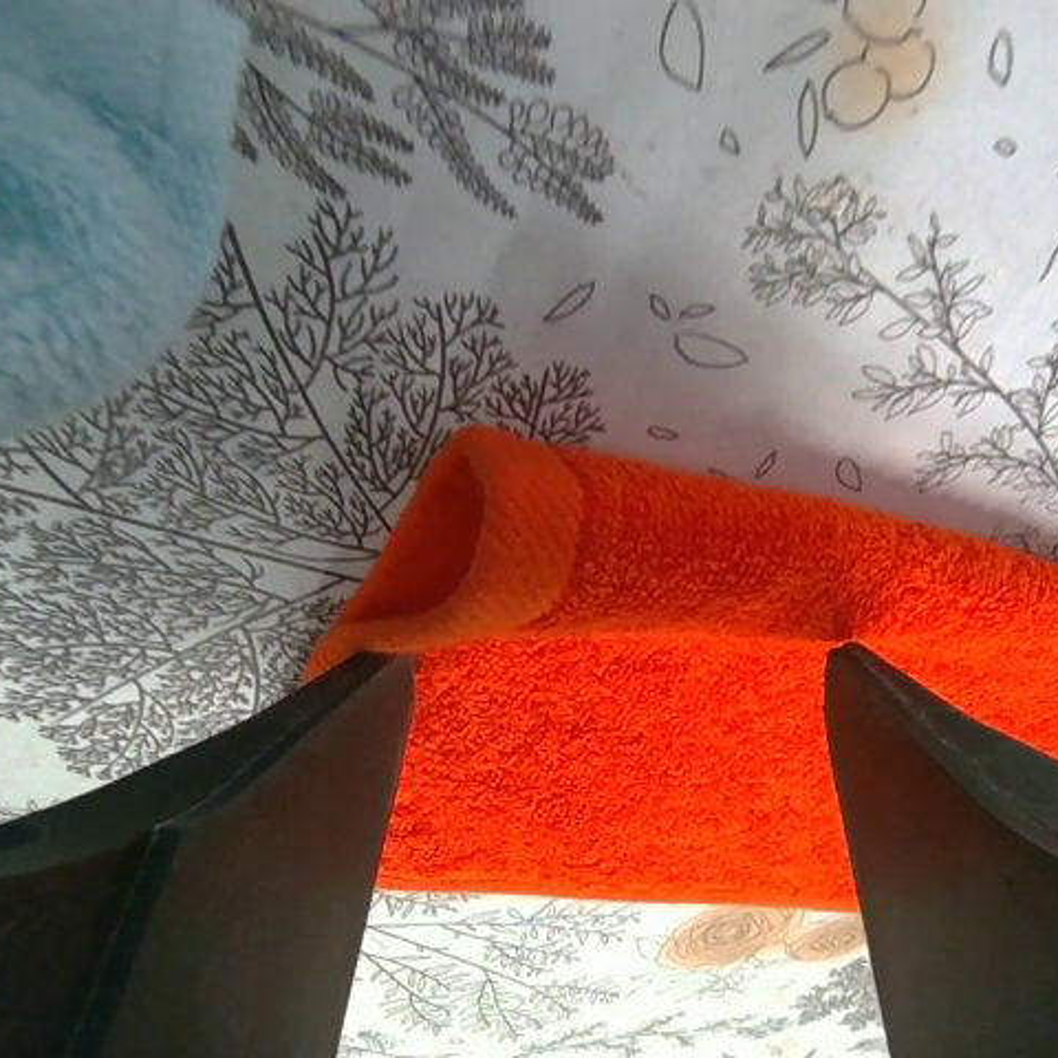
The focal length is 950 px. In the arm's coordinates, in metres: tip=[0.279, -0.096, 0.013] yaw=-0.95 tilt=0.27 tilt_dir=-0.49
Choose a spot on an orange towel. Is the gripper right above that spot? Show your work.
Orange towel: pixel (618, 596)
Spot straight below the gripper: (603, 622)
Offset right in the image ≈ -0.001 m
Offset up in the image ≈ 0.021 m
Image right, in the arm's axes = (cos(yaw), sin(yaw)) = (cos(-0.95), sin(-0.95)) = (0.582, -0.813)
Image up, in the arm's axes = (-sin(yaw), cos(yaw)) = (0.813, 0.582)
Move = offset right * image right + offset up * image up = -0.001 * (0.582, -0.813) + 0.021 * (0.813, 0.582) = (0.016, 0.013) m
New position = tip + move = (0.279, -0.096) + (0.016, 0.013) = (0.295, -0.083) m
Length of the move = sqrt(0.016^2 + 0.013^2) = 0.021 m
Lined up (within 0.02 m)? 0.021 >= 0.02, so no
